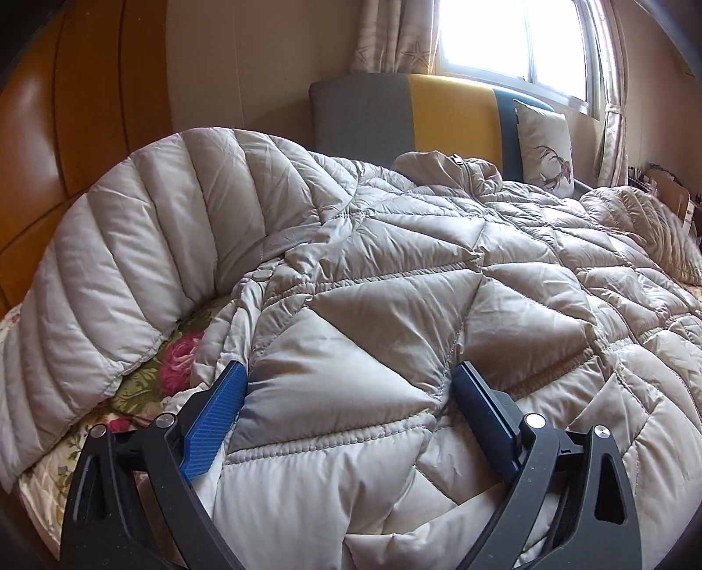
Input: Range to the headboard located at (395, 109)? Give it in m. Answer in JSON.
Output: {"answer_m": 0.861}
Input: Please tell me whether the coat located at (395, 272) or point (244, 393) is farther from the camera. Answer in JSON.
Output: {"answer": "coat located at (395, 272)"}
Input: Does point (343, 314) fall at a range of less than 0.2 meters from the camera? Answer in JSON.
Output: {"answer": true}
